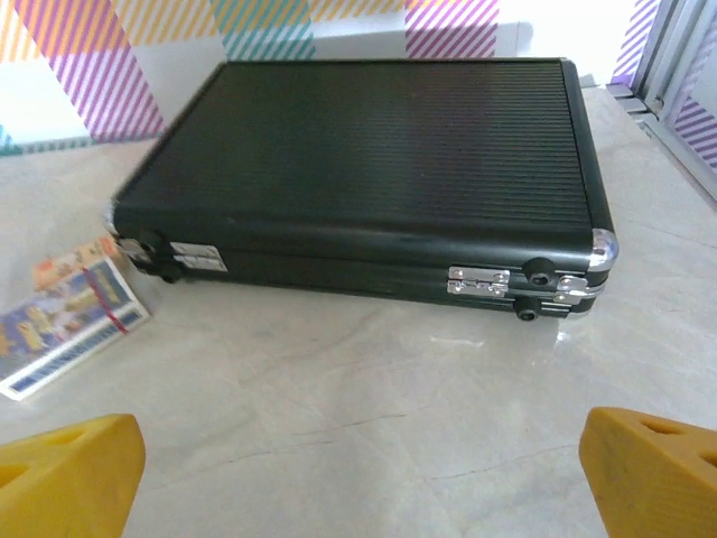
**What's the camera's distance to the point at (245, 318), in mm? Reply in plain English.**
The depth is 286 millimeters.

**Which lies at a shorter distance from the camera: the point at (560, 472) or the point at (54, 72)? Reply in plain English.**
the point at (560, 472)

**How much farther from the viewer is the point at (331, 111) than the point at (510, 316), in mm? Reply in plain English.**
The gap is 50 millimeters.

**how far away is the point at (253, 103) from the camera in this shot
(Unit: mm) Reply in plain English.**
335 millimeters.

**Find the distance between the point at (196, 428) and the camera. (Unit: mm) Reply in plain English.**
I'd estimate 240 millimeters.

